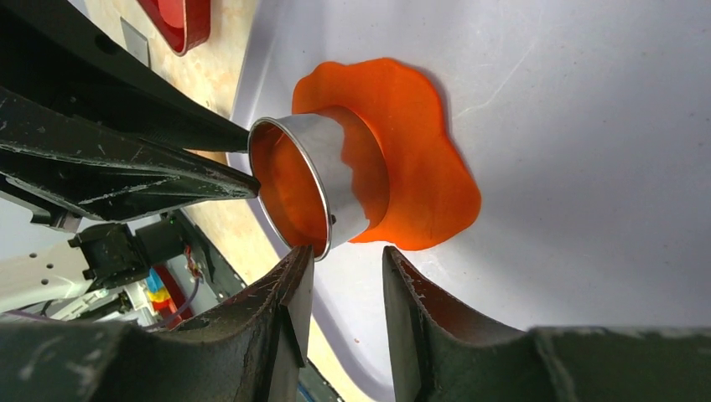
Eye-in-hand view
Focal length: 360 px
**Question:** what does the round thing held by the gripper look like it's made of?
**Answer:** it looks like it's made of shiny metal.

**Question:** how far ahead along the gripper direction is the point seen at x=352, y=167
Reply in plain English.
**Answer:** For the fingertips to be even with the point seen at x=352, y=167, the arm must advance 2.7 cm.

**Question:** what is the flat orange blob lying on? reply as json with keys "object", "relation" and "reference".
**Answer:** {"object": "orange blob", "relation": "on", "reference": "pale grey tray"}

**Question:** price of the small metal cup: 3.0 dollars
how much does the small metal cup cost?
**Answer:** 3.0 dollars

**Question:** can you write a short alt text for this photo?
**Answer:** a robot gripper holds a small metal cup tilted on its side by an orange blob on a pale tray.

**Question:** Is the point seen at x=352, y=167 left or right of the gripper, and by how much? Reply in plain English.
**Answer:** I need to move sideways to line up with the point seen at x=352, y=167, and the move is 0.3 cm to the right.

